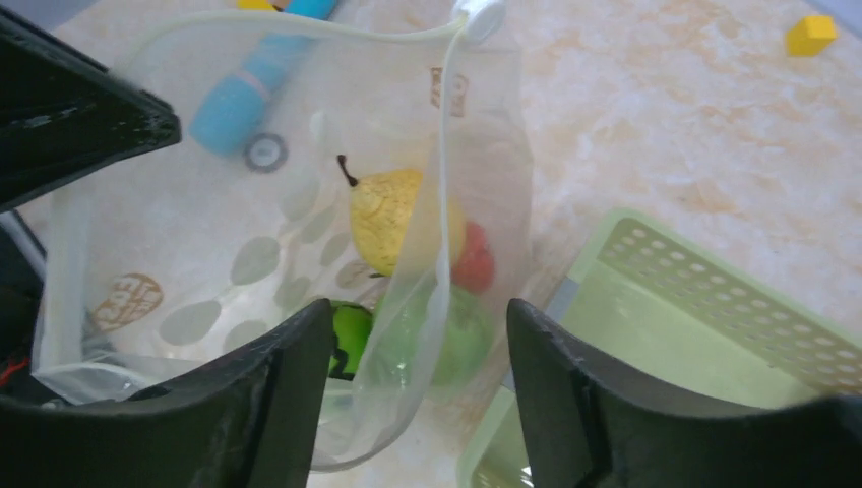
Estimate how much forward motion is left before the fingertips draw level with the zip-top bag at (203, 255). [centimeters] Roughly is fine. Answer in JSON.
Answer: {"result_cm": 16}
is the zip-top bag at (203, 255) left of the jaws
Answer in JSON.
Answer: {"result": true}
